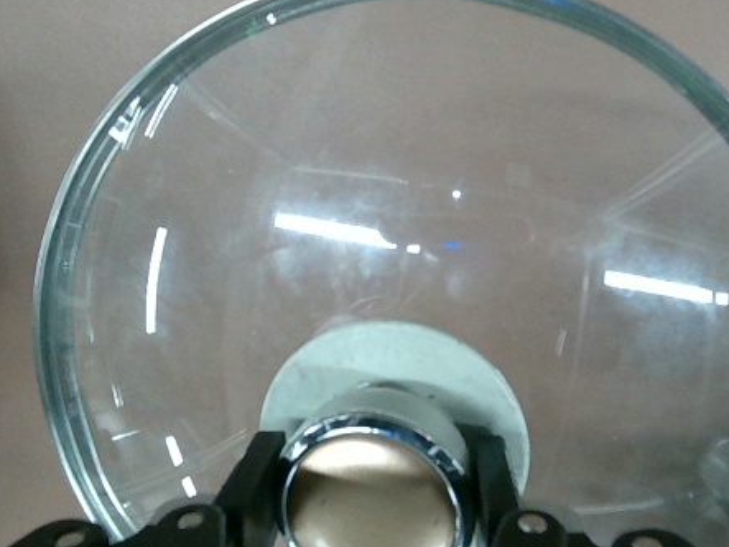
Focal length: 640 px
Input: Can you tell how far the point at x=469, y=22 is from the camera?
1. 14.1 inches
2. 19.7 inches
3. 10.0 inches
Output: 1
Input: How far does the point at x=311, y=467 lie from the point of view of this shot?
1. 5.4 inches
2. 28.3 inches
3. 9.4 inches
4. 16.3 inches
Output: 1
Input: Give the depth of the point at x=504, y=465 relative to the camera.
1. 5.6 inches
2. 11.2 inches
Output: 1
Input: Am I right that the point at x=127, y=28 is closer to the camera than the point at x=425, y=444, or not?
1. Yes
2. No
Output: 2
